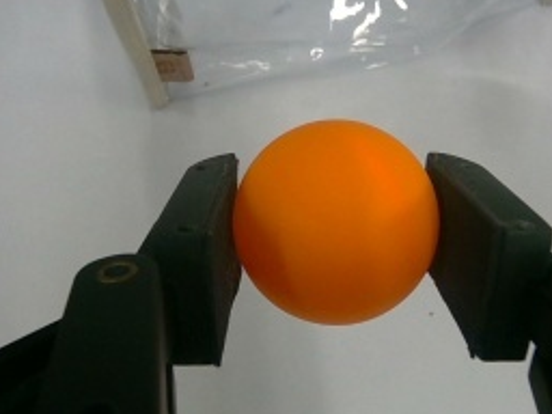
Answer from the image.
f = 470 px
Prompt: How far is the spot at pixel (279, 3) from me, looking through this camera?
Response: 11.1 inches

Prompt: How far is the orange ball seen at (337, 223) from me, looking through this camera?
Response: 3.4 inches

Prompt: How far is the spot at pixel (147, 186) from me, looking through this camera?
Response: 11.2 inches

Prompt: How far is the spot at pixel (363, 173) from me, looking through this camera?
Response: 3.5 inches

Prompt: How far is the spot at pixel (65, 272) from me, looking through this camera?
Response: 11.2 inches

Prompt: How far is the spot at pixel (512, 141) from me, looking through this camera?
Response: 10.6 inches

